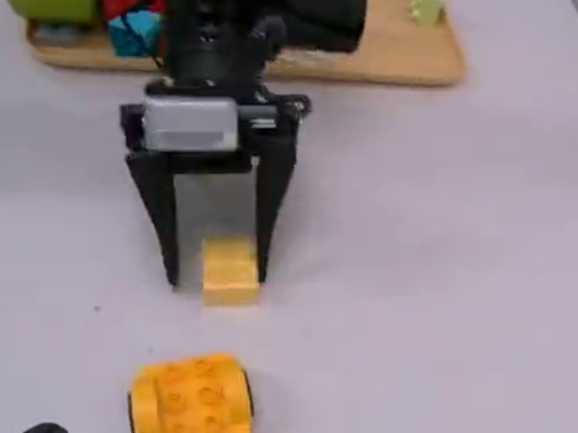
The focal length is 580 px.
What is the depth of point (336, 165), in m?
0.439
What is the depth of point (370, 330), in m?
0.355
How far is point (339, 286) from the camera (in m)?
0.371
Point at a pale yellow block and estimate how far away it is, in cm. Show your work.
Position in the image: (232, 279)
Endpoints: (230, 239), (230, 305)
Apparent size = 305 - 239 = 66 px
True size ≈ 4.1 cm
Distance from the camera = focal length · true size / apparent size = 580 · 4.1 / 66 = 36.0 cm
